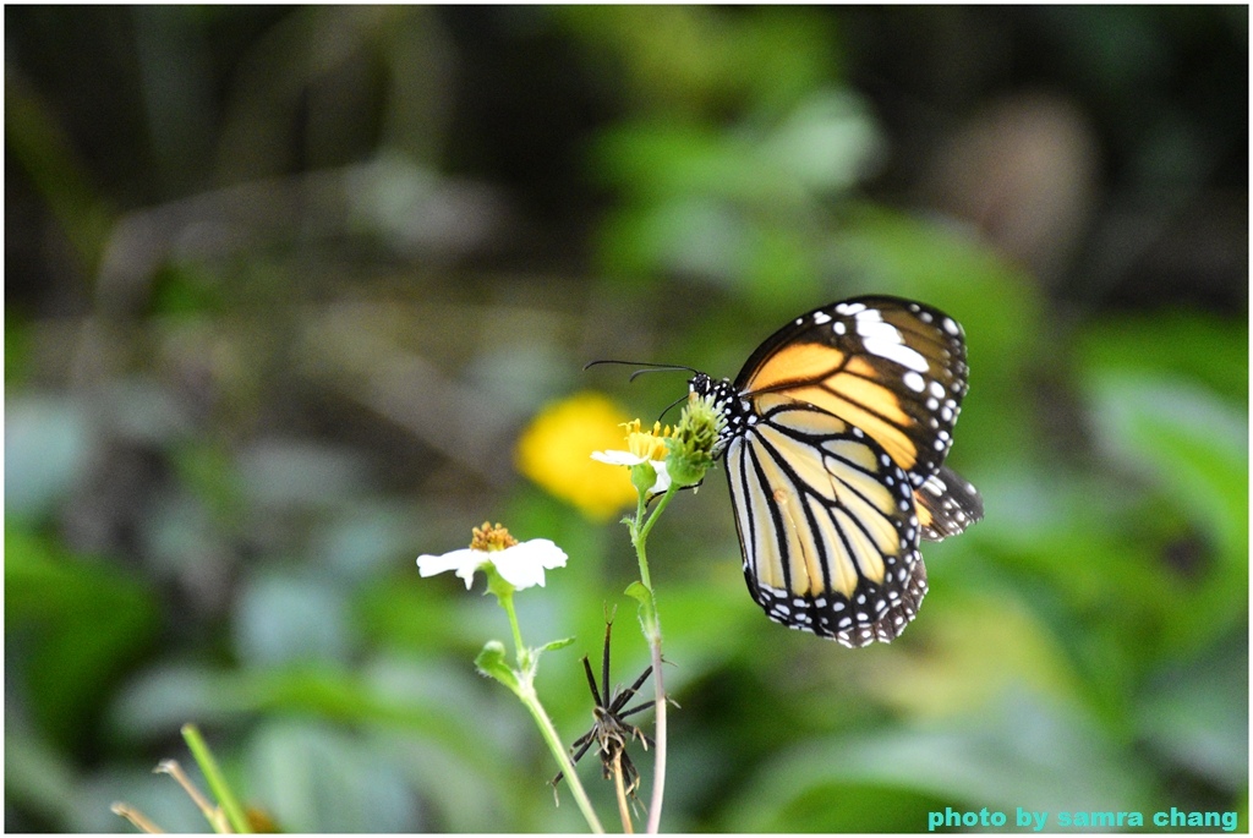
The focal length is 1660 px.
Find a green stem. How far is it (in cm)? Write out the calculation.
Location: (656, 651)
Opposite edges: (640, 493), (658, 830)
Apparent span = sqrt((658 - 640)^2 + (830 - 493)^2) = 337 px
Actual span: about 4.4 cm
Depth = focal length * actual span / apparent span = 1660 * 4.4 / 337 = 21.7 cm
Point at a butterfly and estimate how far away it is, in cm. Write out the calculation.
Location: (846, 464)
Opposite edges: (826, 636), (864, 299)
Apparent span = sqrt((864 - 826)^2 + (636 - 299)^2) = 339 px
Actual span: about 5.7 cm
Depth = focal length * actual span / apparent span = 1660 * 5.7 / 339 = 27.9 cm
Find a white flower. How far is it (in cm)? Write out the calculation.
Location: (498, 557)
Opposite edges: (417, 560), (565, 557)
Apparent span = sqrt((565 - 417)^2 + (560 - 557)^2) = 148 px
Actual span: about 1.9 cm
Depth = focal length * actual span / apparent span = 1660 * 1.9 / 148 = 21.3 cm
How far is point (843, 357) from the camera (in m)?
0.28
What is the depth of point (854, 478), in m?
0.28
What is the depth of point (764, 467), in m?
0.29
